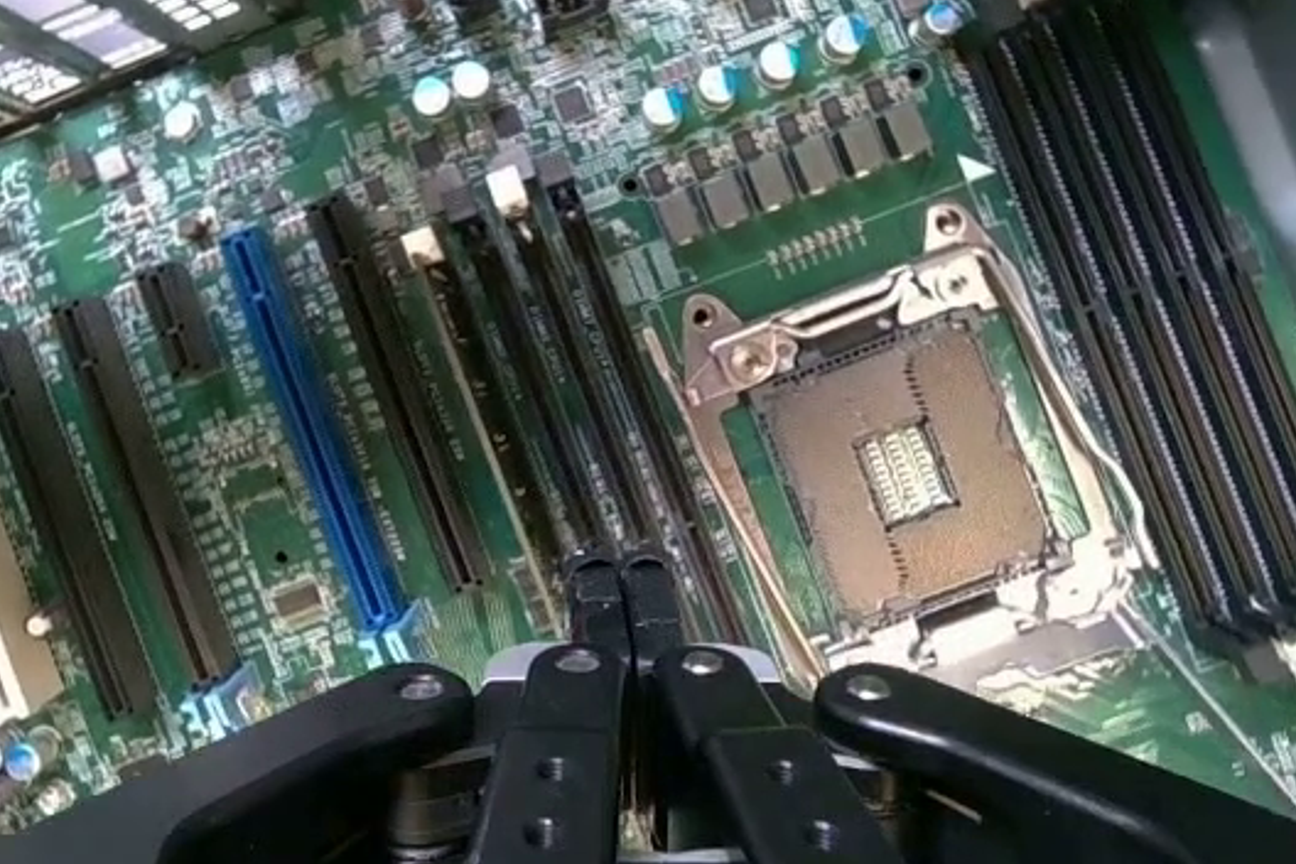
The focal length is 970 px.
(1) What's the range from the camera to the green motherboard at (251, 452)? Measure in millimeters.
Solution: Approx. 217 millimeters
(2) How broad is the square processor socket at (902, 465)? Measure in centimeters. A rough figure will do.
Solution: Approx. 5 centimeters
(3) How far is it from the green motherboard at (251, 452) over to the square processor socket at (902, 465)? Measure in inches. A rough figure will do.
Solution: Approx. 6 inches
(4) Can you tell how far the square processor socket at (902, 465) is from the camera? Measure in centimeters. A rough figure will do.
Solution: Approx. 21 centimeters
